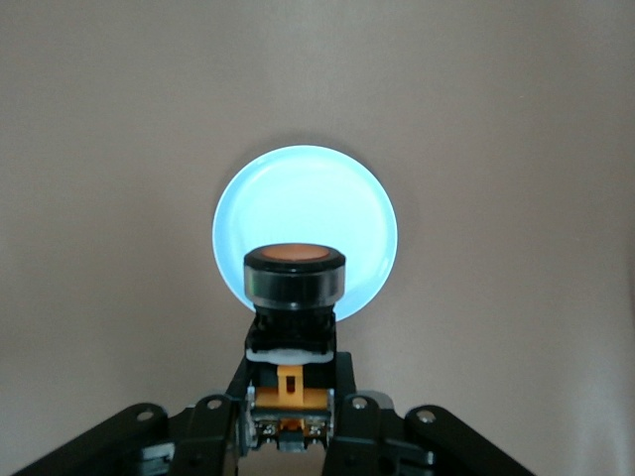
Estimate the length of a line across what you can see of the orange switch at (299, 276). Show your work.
Actual span ≈ 3.3 cm
Endpoints: (244, 278), (344, 275)
Span in the image = √((344 - 244)² + (278 - 275)²) = 100 px
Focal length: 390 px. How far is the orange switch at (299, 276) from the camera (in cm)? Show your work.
Depth = focal length × actual span / span in the image = 390 × 3.3 / 100 = 12.9 cm
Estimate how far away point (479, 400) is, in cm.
44.9
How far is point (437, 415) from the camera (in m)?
0.11
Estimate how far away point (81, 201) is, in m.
0.40
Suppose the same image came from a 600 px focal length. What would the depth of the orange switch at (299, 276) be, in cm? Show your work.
Depth = focal length × actual span / span in the image = 600 × 3.3 / 100 = 19.8 cm
